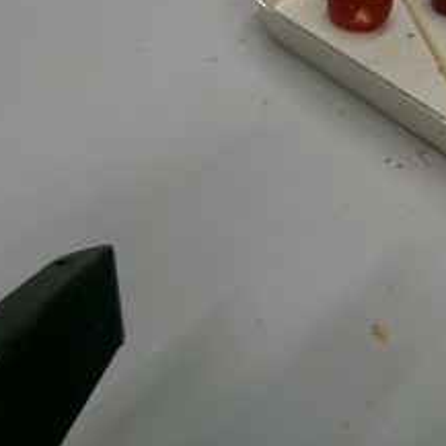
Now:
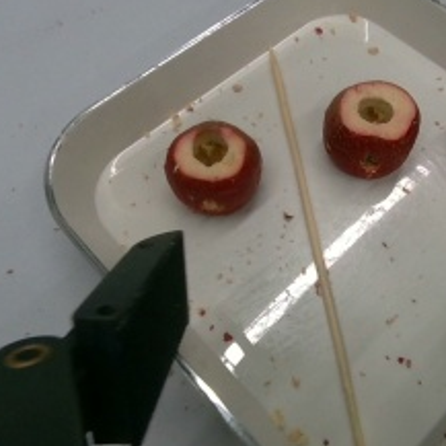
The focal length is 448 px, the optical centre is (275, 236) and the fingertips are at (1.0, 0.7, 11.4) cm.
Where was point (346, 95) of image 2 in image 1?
out of view
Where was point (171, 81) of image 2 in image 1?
out of view
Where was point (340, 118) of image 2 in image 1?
out of view
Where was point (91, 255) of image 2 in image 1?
[299, 26]
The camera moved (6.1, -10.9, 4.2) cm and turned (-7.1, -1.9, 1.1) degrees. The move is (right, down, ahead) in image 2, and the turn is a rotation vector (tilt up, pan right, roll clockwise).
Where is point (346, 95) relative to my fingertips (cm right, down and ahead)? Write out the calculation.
Match in image 1: out of view, so can't triangulate
Depth ≈ 13.8 cm
Right of the camera = (x − centre x) × depth ÷ focal length = (346 − 275) × 13.8 ÷ 448 = 2.2 cm
Down from the camera = (y − centre y) × depth ÷ focal length = (95 − 236) × 13.8 ÷ 448 = -4.3 cm
Offset = (right, down, depth) − fingertips = (2.2, -4.3, 13.8) − (1.0, 0.7, 11.4) = (1.2, -5.0, 2.4) cm
Is that point where the fingertips would close? no
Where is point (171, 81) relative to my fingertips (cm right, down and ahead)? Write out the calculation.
Match in image 1: out of view, so can't triangulate
Depth ≈ 15.5 cm
Right of the camera = (x − centre x) × depth ÷ focal length = (171 − 275) × 15.5 ÷ 448 = -3.6 cm
Down from the camera = (y − centre y) × depth ÷ focal length = (81 − 236) × 15.5 ÷ 448 = -5.4 cm
Offset = (right, down, depth) − fingertips = (-3.6, -5.4, 15.5) − (1.0, 0.7, 11.4) = (-4.6, -6.1, 4.1) cm
Is that point where the fingertips would close? no
